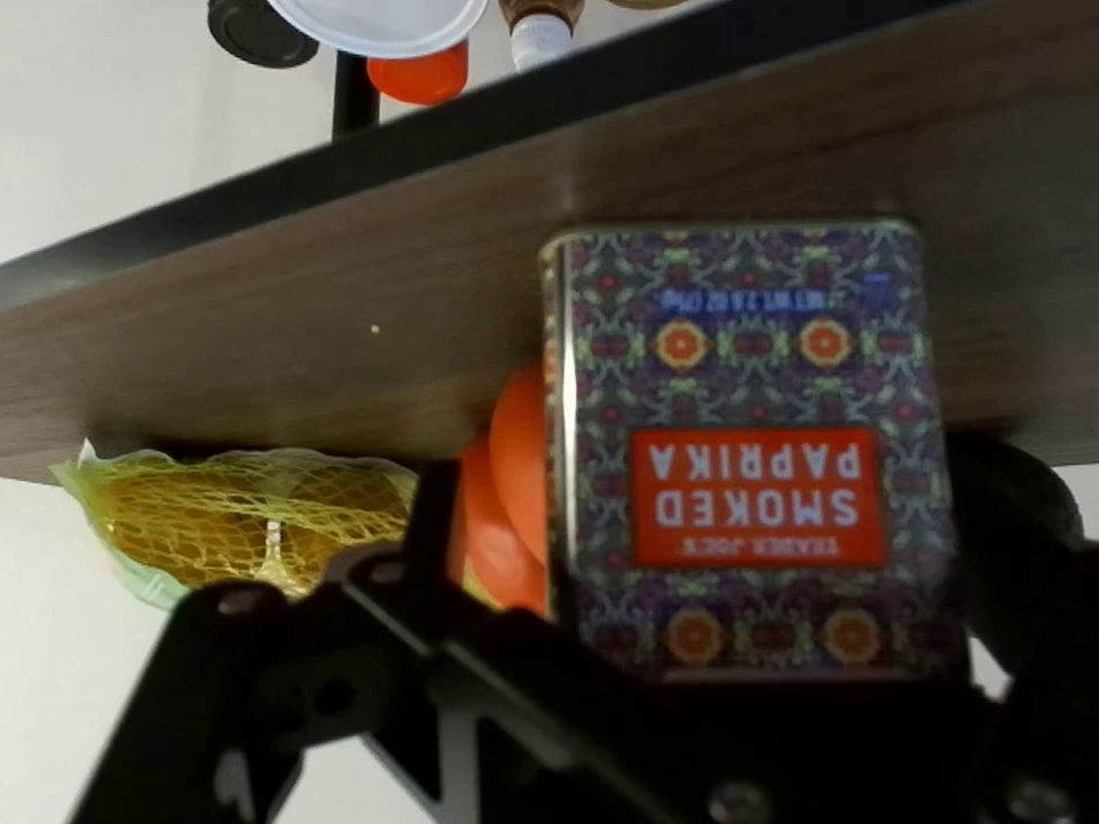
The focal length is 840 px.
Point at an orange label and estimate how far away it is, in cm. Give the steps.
Location: (750, 496)
Endpoints: (633, 497), (878, 497)
Span in the image = 878 − 633 = 245 px
Actual span ≈ 3.7 cm
Distance from the camera = focal length × actual span / span in the image = 840 × 3.7 / 245 = 12.7 cm
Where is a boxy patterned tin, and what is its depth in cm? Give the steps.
Location: (756, 541)
Endpoints: (551, 461), (942, 447)
Span in the image = √((942 − 551)² + (461 − 447)²) = 391 px
Actual span ≈ 6.0 cm
Distance from the camera = focal length × actual span / span in the image = 840 × 6.0 / 391 = 12.9 cm
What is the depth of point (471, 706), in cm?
9.2
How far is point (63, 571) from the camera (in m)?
0.811
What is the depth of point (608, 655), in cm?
12.1
